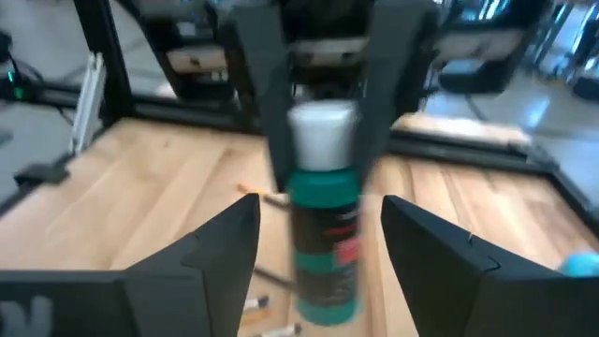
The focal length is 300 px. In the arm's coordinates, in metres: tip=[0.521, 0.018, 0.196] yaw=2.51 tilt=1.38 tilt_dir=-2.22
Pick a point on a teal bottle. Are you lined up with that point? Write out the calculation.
Teal bottle: at (323, 225)
Where the gripper would land if it went straight down: (326, 221)
Error right in the image: about -0.001 m
Error up in the image: about -0.002 m
Image right, in the arm's axes = (cos(yaw), sin(yaw)) = (cos(2.51), sin(2.51)) = (-0.807, 0.590)
Image up, in the arm's axes = (-sin(yaw), cos(yaw)) = (-0.590, -0.807)
Move = error right * image right + error up * image up = -0.001 * (-0.807, 0.590) + (-0.002) * (-0.590, -0.807) = (0.002, 0.001) m
New position = tip + move = (0.521, 0.018) + (0.002, 0.001) = (0.523, 0.019) m
Distance to move = sqrt(0.002^2 + 0.001^2) = 0.002 m
Lined up (within 0.02 m)? 0.002 < 0.02, so yes
